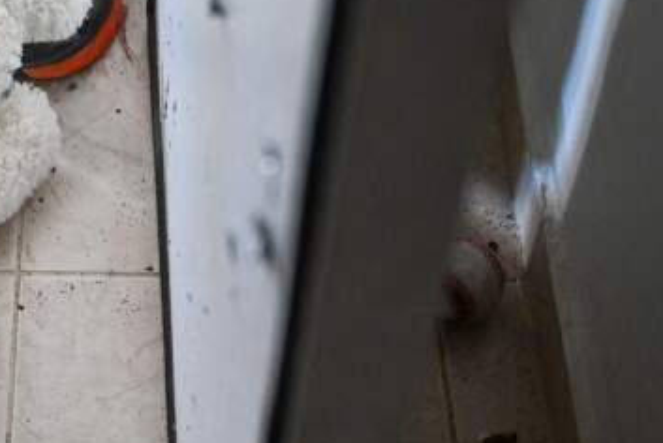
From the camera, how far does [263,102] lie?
62cm

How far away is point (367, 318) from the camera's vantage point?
0.53 m

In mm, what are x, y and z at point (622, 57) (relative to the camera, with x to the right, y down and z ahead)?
(229, -131, 1286)

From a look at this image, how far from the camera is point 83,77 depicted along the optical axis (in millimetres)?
1655

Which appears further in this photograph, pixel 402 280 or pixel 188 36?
pixel 188 36

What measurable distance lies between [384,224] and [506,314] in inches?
39.7

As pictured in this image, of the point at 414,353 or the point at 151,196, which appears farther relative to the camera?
the point at 151,196

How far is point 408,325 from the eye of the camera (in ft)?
1.77

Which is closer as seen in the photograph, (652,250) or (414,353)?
(414,353)

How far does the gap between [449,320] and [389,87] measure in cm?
102

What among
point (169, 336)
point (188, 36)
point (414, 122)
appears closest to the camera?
point (414, 122)

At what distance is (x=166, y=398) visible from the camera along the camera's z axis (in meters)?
1.41

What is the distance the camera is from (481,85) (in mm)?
467

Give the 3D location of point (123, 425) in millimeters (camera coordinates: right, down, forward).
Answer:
(-185, 182, 1394)

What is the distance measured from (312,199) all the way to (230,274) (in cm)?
24

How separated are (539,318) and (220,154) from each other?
713 mm

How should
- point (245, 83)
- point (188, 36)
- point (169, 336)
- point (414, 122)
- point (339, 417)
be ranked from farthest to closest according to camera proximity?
point (169, 336)
point (188, 36)
point (245, 83)
point (339, 417)
point (414, 122)

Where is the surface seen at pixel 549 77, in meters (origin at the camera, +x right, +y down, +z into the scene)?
(0.20, -0.14, 1.51)

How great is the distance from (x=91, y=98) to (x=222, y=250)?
2.89 feet

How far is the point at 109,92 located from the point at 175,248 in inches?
17.9

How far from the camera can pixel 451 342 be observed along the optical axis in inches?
58.1

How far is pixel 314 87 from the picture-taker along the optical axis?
1.63ft

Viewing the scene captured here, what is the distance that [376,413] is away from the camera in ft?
1.88
